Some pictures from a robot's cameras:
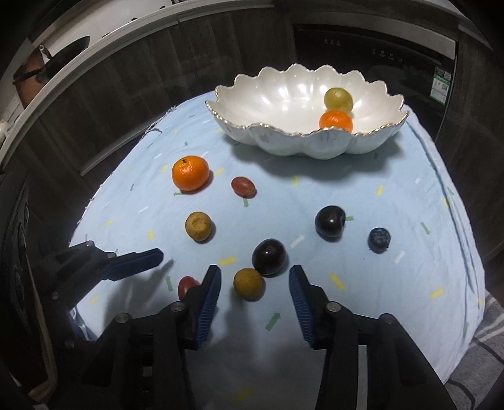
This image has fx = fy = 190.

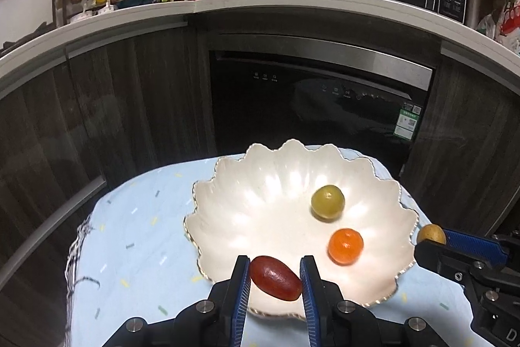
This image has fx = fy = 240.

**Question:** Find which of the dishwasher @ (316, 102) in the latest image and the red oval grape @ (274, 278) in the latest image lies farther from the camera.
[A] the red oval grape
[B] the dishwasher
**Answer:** [B]

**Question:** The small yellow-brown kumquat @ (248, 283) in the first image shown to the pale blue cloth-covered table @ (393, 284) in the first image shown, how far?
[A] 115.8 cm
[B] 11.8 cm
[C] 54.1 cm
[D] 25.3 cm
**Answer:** [B]

